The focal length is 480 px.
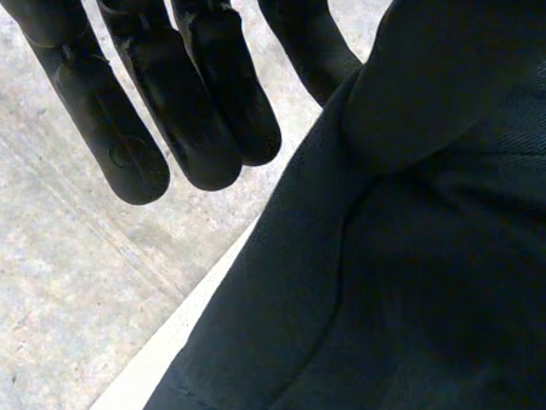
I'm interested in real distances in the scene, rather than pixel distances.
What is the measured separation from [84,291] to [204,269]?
16.9 centimetres

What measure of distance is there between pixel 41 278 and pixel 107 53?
12.39 inches

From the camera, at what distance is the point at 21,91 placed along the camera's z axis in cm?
60.0

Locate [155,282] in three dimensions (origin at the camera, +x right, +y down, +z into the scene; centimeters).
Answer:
(-16.5, 10.9, 67.2)

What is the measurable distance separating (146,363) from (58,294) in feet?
0.473

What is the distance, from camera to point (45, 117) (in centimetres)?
61.3

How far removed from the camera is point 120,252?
651mm

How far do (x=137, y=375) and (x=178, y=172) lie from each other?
28.1 centimetres

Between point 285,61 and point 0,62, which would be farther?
point 285,61

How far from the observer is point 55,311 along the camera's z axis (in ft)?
2.000

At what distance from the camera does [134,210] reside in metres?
0.663

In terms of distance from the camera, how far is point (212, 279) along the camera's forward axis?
67.4 centimetres

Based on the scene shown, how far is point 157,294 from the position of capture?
67.2 cm

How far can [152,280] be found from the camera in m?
0.670

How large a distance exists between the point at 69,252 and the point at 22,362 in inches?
5.68

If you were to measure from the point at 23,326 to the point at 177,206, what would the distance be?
0.250 metres

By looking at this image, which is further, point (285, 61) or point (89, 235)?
point (285, 61)

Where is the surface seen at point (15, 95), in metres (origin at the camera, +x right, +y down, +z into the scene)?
(-0.329, -0.140, 0.597)

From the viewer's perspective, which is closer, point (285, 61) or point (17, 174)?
point (17, 174)

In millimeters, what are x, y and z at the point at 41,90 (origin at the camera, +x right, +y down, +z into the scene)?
(-302, -150, 612)

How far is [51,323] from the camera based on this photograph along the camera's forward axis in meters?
0.607
